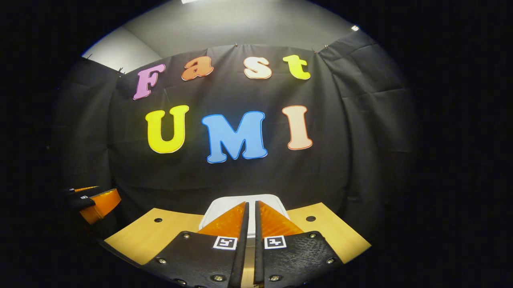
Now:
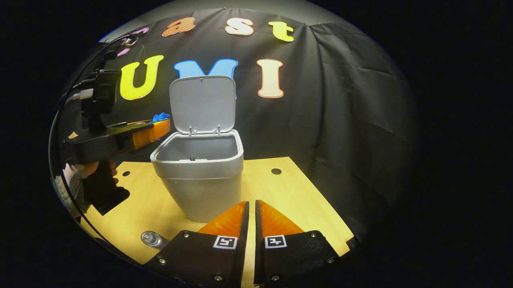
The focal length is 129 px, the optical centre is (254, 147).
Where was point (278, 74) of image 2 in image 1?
[304, 121]
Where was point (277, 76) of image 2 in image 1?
[304, 124]
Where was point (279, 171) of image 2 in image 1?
[314, 218]
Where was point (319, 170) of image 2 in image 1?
[351, 210]
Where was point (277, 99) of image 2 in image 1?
[306, 149]
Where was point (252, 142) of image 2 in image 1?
[286, 196]
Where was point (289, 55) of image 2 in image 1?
[310, 96]
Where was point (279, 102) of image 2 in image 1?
[308, 151]
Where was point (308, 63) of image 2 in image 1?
[329, 103]
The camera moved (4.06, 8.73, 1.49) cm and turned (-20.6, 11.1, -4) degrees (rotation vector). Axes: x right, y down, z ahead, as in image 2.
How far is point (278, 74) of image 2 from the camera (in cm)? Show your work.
Match in image 1: (304, 121)
Lens distortion: too large to triangulate
Depth ~ 64.5 cm
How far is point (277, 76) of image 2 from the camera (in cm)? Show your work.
Match in image 1: (304, 124)
Lens distortion: too large to triangulate
Depth ~ 64.9 cm
